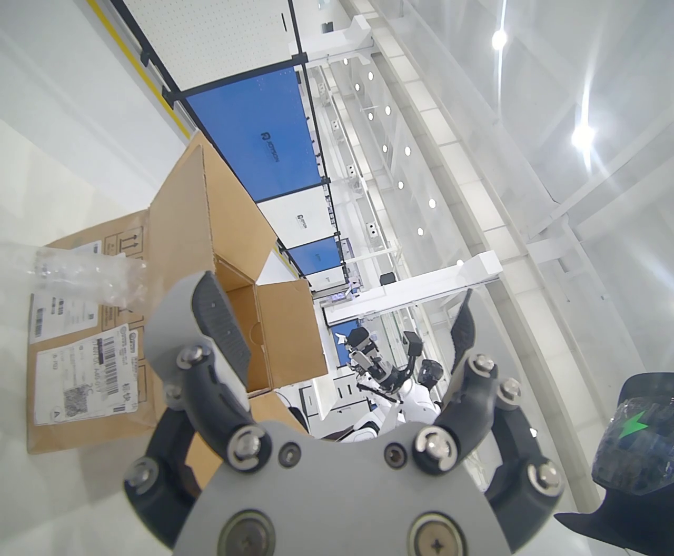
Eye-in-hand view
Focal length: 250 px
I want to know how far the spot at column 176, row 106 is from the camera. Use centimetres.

198.2

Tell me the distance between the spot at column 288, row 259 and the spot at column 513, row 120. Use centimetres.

471.6

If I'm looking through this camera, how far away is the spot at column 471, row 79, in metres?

4.763

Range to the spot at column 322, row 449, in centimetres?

6.0

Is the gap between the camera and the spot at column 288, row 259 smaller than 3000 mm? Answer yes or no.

no

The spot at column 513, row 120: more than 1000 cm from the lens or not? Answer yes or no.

no

